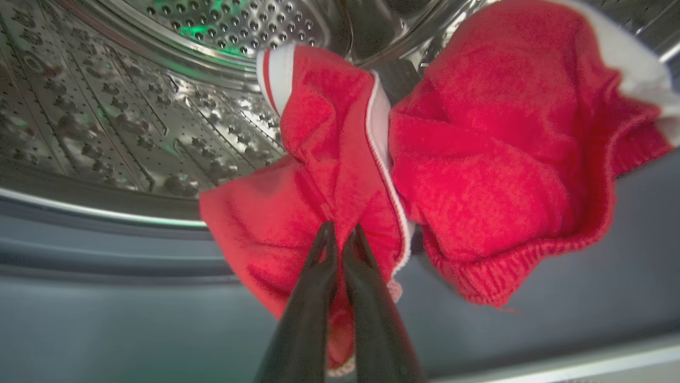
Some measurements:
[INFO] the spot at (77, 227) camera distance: 5 in
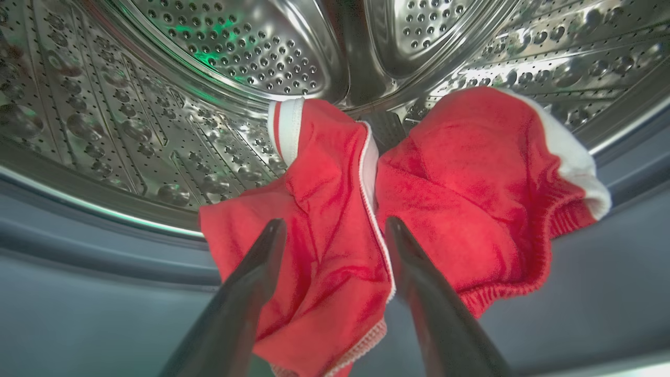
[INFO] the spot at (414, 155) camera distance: 6 in
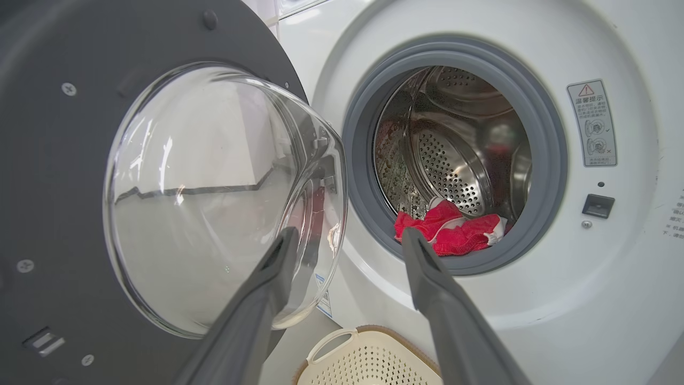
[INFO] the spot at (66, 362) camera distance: 6 in
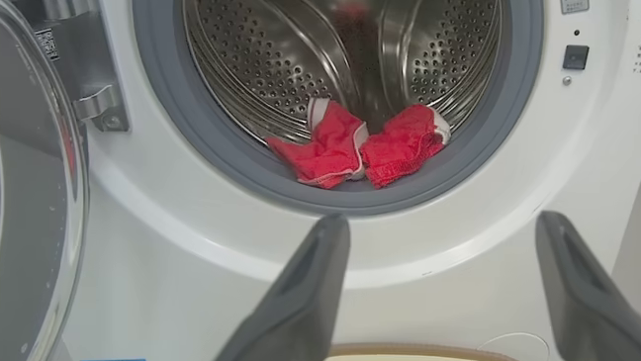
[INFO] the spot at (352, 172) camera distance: 19 in
